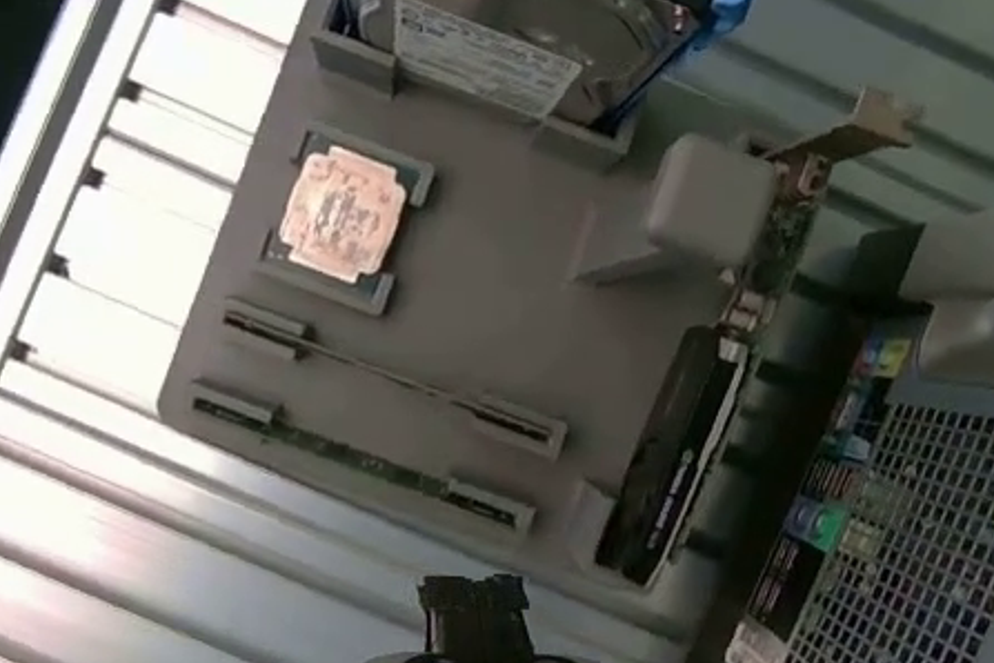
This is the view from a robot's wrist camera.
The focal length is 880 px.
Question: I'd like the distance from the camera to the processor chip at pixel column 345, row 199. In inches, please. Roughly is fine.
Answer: 14 inches

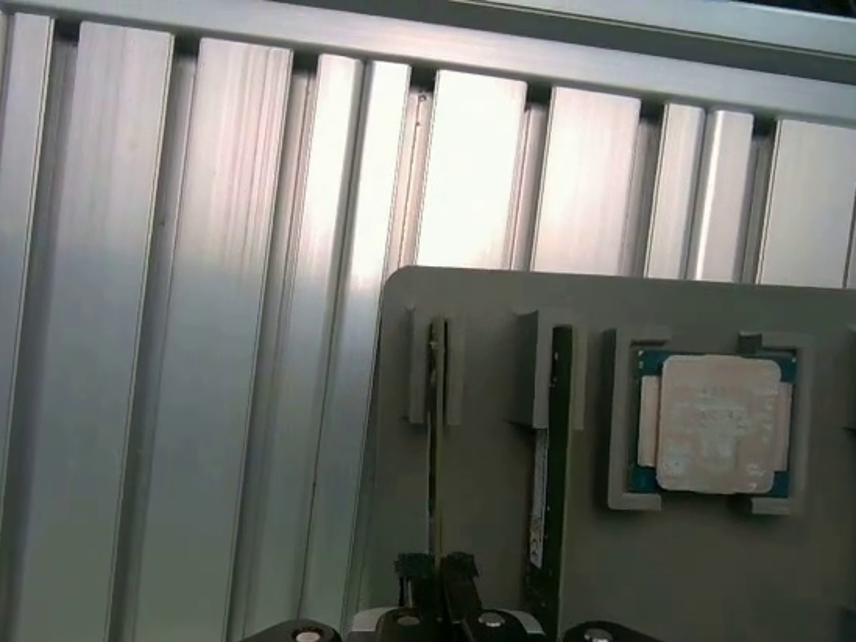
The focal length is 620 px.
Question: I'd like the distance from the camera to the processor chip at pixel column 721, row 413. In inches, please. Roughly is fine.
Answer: 8 inches

